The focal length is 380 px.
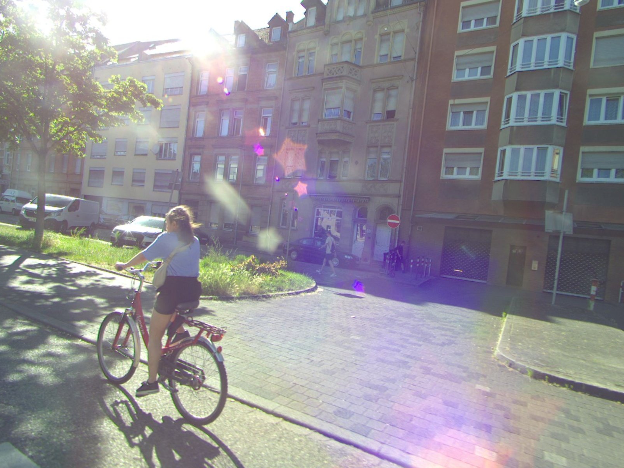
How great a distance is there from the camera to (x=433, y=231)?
2220 cm

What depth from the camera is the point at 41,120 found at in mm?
11832

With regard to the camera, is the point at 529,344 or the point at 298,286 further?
the point at 298,286

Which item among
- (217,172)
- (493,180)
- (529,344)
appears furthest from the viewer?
(217,172)

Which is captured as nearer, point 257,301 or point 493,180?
point 257,301

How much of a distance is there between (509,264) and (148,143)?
3090 cm

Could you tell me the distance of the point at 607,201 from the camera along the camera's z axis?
18.1 meters

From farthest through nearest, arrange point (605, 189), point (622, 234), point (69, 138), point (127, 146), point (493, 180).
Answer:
point (127, 146) → point (493, 180) → point (605, 189) → point (622, 234) → point (69, 138)

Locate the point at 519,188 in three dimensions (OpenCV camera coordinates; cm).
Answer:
(1050, -219, 1953)

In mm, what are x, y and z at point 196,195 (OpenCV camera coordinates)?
(-9594, -3027, 32146)

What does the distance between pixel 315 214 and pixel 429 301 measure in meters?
15.5

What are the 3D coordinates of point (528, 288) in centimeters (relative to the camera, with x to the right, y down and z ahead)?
(1107, 268, 1962)

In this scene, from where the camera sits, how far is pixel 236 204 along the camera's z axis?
30.2 m

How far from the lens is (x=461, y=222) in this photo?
1985 cm

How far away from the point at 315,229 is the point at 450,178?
13.4m

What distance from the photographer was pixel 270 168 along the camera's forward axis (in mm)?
28869

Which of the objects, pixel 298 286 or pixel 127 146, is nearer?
pixel 298 286

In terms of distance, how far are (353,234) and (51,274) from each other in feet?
60.6

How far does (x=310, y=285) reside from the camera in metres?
12.0

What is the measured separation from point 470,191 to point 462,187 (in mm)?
507

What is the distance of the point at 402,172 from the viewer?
23230 millimetres

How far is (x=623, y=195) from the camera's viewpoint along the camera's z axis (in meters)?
17.8

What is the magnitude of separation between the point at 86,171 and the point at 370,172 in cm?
3016
